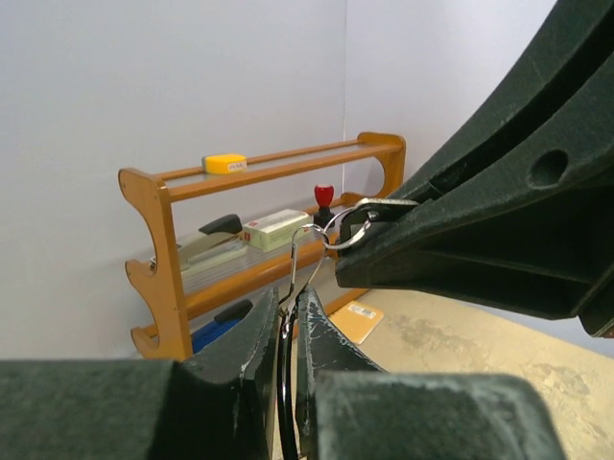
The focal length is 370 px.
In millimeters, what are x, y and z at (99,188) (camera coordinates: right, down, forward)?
(-304, -64, 529)

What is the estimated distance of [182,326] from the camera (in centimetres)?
44.1

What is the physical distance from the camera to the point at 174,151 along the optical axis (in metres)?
0.597

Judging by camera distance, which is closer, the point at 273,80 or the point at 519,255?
the point at 519,255

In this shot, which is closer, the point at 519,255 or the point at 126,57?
the point at 519,255

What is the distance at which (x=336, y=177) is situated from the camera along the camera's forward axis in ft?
2.906

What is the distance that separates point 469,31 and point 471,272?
0.651 m

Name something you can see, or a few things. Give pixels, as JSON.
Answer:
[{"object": "thin silver keyring", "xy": [355, 240]}]

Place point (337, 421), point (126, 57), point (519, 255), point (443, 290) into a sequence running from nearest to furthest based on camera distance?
1. point (337, 421)
2. point (519, 255)
3. point (443, 290)
4. point (126, 57)

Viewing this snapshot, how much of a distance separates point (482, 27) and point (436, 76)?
0.105 metres

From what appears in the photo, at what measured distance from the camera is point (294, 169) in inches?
20.31

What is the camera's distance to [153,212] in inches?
15.82

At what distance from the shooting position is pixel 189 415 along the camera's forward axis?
0.112 feet

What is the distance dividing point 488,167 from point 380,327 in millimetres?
593

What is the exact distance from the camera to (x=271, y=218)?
627 millimetres

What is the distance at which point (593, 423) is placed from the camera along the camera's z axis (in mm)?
465

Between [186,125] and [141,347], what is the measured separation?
14.18 inches

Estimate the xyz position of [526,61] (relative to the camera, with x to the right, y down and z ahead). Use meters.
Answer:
(0.056, -0.045, 0.096)
